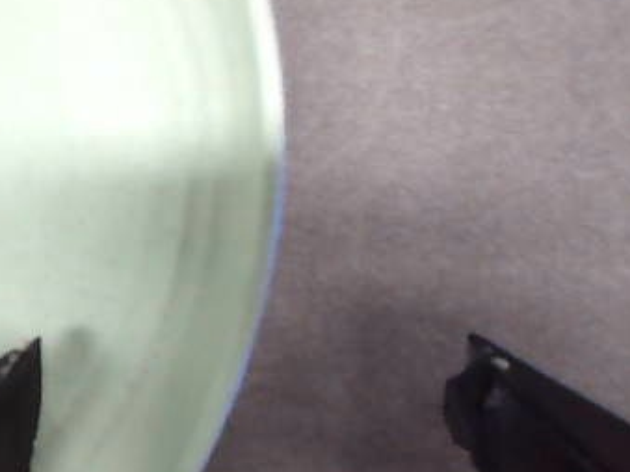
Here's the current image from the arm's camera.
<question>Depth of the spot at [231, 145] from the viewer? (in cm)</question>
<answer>About 15.5 centimeters</answer>
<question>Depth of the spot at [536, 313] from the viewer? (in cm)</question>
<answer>About 21.0 centimeters</answer>
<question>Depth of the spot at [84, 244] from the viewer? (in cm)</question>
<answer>About 16.4 centimeters</answer>
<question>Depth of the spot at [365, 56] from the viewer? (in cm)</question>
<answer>About 23.5 centimeters</answer>
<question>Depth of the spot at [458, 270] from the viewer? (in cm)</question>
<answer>About 21.6 centimeters</answer>
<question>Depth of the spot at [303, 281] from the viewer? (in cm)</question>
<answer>About 22.7 centimeters</answer>
